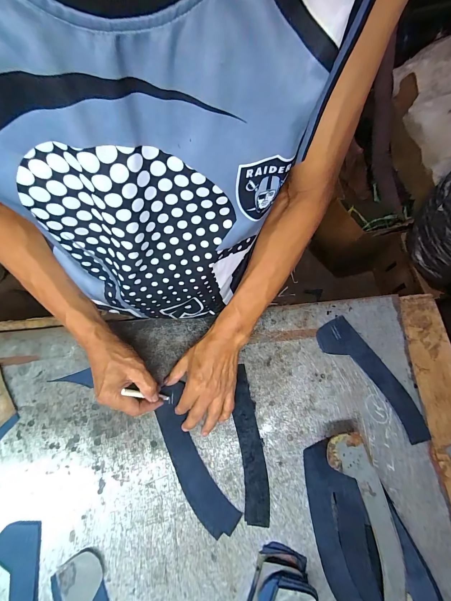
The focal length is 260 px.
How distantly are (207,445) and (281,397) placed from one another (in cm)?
14.0

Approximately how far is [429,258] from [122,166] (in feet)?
4.28

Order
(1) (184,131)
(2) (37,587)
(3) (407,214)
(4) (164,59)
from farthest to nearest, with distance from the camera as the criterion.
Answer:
(3) (407,214), (2) (37,587), (1) (184,131), (4) (164,59)

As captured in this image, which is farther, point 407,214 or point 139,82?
point 407,214

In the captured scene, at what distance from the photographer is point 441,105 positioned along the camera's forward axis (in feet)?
3.84

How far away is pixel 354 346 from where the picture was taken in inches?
17.69

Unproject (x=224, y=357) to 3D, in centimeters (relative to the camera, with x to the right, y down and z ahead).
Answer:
(-0.1, 8.2, 37.6)

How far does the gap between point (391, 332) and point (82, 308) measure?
0.50 m

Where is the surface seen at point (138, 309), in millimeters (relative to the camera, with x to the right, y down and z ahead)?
(-118, 12, 354)

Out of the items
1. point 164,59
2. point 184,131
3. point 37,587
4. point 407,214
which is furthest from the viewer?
point 407,214

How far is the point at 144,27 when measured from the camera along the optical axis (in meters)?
0.13

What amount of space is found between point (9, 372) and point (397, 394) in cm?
62.8

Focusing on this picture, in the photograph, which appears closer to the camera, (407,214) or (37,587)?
(37,587)

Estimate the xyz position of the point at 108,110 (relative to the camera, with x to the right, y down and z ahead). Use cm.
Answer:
(-7.0, -11.4, 15.7)

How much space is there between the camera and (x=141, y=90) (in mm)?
154

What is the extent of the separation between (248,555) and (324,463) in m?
0.17

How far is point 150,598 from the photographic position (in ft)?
1.17

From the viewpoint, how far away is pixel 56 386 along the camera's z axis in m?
0.42

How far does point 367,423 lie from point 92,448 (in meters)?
0.44

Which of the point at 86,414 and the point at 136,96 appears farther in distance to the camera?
the point at 86,414

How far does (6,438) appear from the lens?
0.40 metres

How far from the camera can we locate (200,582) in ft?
1.19

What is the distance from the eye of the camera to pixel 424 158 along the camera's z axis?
125.4cm
